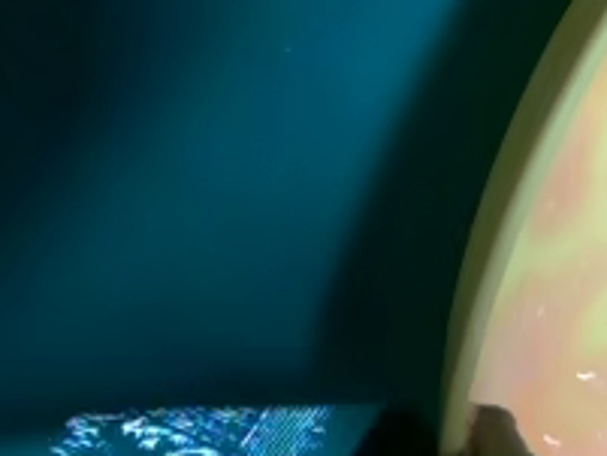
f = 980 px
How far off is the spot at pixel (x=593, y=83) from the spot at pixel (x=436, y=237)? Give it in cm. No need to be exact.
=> approximately 2 centimeters
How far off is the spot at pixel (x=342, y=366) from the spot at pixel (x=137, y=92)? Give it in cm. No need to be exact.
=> approximately 3 centimeters
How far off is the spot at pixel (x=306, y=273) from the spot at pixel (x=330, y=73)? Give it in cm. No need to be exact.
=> approximately 2 centimeters
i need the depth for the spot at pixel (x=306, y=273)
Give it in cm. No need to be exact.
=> approximately 10 centimeters
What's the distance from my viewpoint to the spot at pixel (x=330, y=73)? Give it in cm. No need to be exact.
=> approximately 9 centimeters
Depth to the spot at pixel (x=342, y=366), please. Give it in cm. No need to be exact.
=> approximately 10 centimeters
